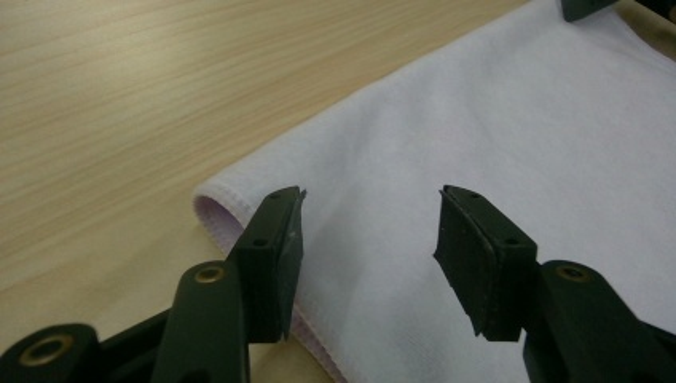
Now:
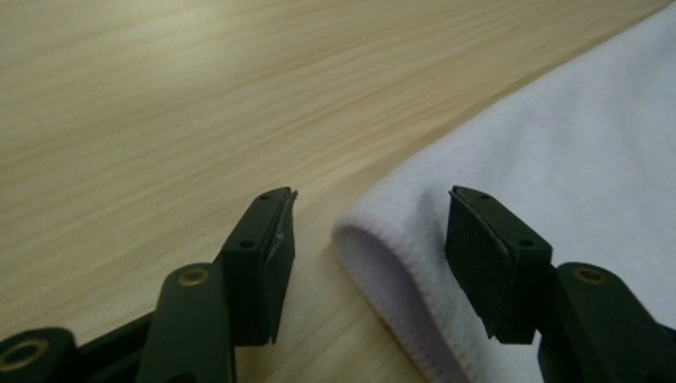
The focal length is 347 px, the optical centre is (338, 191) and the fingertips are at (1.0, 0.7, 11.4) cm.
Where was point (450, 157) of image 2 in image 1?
[310, 135]
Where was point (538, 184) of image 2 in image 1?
[390, 154]
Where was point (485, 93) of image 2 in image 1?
[357, 85]
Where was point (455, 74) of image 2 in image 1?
[331, 71]
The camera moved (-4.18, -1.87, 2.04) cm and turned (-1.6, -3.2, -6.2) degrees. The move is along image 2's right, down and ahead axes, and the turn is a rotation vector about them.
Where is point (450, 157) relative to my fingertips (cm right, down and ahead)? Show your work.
Match in image 1: (310, 135)
Lens distortion: small
Corrected for the turn = (310, 135) rotated by (1.6, 3.2, 6.2) degrees = (336, 124)
Disparity in x = 336 - 450 = -114 px
Pixels from centre = 336 - 338 = -2 px
Depth = (focal length · move right - pixels from centre · move ahead) / disparity = (347 · (-4.18) - (-2) · 2.04) / (-114) = (-1450.46 - (-4.08)) / (-114) = -1446.38 / (-114) = 12.7 cm
Right of the camera = (x - centre x) · depth / focal length = (450 - 338) · 12.7 / 347 = 4.1 cm
Down from the camera = (y - centre y) · depth / focal length = (157 - 191) · 12.7 / 347 = -1.2 cm
Offset = (right, down, depth) - fingertips = (4.1, -1.2, 12.7) - (1.0, 0.7, 11.4) = (3.1, -1.9, 1.3) cm
Would the fingertips close on that exact spot? no
